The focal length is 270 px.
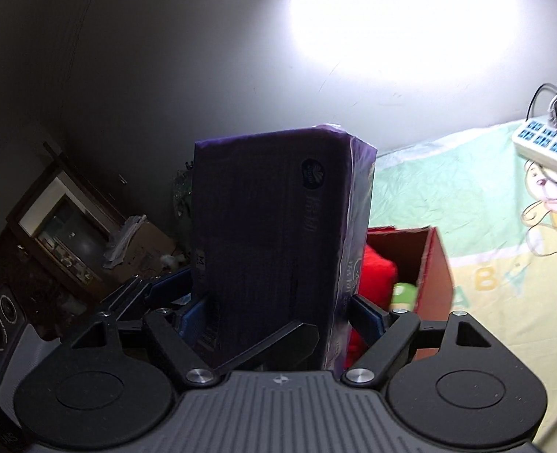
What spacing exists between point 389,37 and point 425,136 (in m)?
0.243

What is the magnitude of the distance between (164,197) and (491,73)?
1.574 m

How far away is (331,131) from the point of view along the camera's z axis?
0.293ft

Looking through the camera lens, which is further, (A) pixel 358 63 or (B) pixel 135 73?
(B) pixel 135 73

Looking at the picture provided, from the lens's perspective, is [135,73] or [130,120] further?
[130,120]

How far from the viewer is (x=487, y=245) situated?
302 mm

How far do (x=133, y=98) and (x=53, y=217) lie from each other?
3.617 metres

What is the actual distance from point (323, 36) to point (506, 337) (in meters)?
0.620

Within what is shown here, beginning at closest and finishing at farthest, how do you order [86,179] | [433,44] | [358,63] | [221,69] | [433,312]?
[433,312] → [433,44] → [358,63] → [221,69] → [86,179]

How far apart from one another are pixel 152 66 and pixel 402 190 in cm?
87.1

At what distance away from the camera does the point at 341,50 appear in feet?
1.600

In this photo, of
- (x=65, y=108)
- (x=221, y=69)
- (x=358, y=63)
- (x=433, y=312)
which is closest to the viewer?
(x=433, y=312)

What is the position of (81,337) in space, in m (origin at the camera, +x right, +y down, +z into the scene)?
(-0.063, 0.035, 0.065)

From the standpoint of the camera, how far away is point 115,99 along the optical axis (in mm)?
992

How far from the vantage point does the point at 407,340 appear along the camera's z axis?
7.0 centimetres

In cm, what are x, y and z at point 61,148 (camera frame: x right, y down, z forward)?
(-205.8, -74.2, 190.8)

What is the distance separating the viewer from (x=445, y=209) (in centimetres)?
40.2

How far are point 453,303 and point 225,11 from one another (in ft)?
2.480

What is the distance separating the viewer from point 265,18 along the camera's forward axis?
495 millimetres

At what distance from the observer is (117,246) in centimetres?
126.8

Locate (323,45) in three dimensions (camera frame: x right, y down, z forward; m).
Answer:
(0.096, -0.395, 0.498)

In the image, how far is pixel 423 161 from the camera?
0.523 m

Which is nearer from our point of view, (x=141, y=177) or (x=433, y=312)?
(x=433, y=312)
